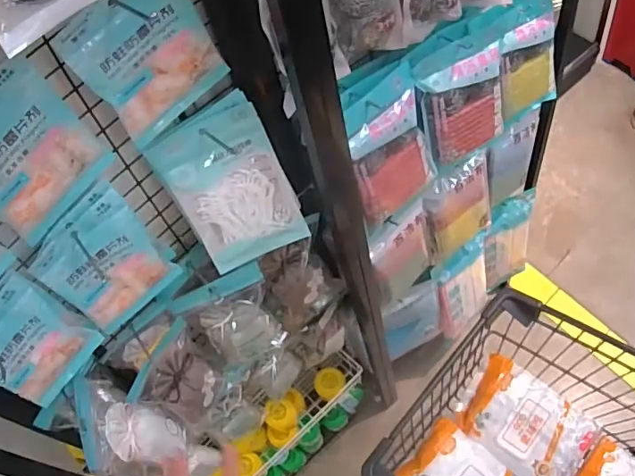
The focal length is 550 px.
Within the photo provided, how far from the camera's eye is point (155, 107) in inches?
20.24

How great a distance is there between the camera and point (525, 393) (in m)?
0.87

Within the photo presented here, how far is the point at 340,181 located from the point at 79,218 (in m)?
0.30

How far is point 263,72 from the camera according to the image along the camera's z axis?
0.58 m

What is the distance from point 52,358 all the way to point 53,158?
0.24 metres

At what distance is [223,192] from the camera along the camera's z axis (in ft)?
2.01

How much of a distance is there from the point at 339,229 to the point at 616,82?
1674 millimetres

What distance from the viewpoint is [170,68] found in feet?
1.62

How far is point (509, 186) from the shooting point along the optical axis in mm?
1058

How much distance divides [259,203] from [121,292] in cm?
19.1

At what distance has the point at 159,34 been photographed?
470 mm

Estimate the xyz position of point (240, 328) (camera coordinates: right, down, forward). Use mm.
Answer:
(-103, 117, 718)

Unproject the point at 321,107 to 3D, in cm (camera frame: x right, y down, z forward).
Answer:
(0.3, -13.0, 53.6)

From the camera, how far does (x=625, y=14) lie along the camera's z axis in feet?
5.52

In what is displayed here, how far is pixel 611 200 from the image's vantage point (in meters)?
1.50

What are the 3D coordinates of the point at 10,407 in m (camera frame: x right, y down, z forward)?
(-0.387, 0.195, 0.581)
